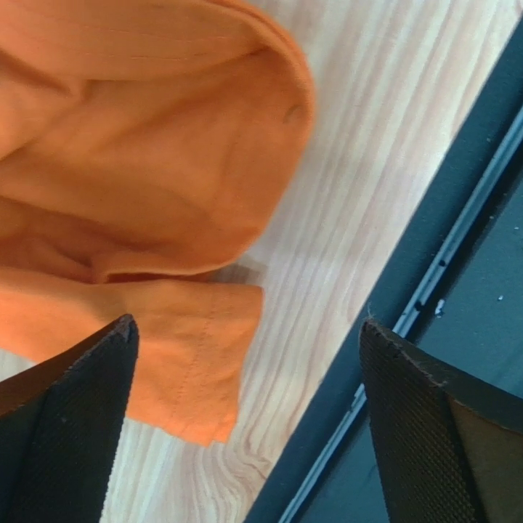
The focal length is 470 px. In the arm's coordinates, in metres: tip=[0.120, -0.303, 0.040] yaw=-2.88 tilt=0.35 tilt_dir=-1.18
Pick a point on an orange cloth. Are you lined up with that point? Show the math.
Orange cloth: at (41, 147)
Going straight down, the gripper lands at: (250, 288)
Error right in the picture: about -0.065 m
Error up in the picture: about 0.050 m
Picture right, in the arm's axes = (cos(yaw), sin(yaw)) = (cos(-2.88), sin(-2.88)) = (-0.966, -0.259)
Picture up, in the arm's axes = (-sin(yaw), cos(yaw)) = (0.259, -0.966)
Move = error right * picture right + error up * picture up = -0.065 * (-0.966, -0.259) + 0.050 * (0.259, -0.966) = (0.076, -0.031) m
Goal = tip + move = (0.120, -0.303) + (0.076, -0.031) = (0.196, -0.334) m
Distance to move = sqrt(0.076^2 + (-0.031)^2) = 0.082 m
Lined up (within 0.02 m)? 0.082 >= 0.02, so no
